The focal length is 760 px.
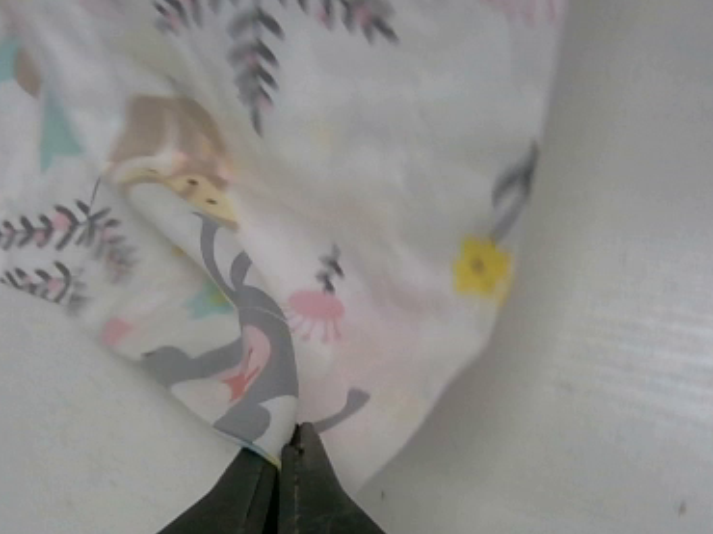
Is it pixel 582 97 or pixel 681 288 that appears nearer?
pixel 681 288

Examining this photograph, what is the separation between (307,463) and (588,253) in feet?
0.485

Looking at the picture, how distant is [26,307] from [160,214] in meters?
0.094

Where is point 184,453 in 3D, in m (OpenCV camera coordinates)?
(-0.061, 0.066, 0.263)

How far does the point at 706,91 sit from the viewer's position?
0.784ft

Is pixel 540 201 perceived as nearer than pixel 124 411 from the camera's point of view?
Yes

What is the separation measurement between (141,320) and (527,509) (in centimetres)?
14.3

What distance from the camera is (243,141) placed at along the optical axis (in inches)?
9.83

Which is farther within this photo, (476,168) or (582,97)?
(582,97)

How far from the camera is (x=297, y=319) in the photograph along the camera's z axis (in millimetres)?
217

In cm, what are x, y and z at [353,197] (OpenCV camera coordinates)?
(-0.1, -2.0, 22.9)

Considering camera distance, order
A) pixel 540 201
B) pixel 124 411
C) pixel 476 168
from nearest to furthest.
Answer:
1. pixel 476 168
2. pixel 540 201
3. pixel 124 411

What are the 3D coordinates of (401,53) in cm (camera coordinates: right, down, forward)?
(1.3, -6.4, 23.7)

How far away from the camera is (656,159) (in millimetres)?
238

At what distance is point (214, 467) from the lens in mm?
258

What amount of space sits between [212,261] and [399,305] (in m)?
0.062

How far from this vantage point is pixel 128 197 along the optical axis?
0.888 feet

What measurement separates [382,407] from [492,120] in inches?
3.50

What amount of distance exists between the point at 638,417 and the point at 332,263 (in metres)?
0.098

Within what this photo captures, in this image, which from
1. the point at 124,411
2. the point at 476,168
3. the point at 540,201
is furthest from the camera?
the point at 124,411

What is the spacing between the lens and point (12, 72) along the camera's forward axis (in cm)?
34.0

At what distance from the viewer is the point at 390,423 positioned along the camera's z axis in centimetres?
20.7

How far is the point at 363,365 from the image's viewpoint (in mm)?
211
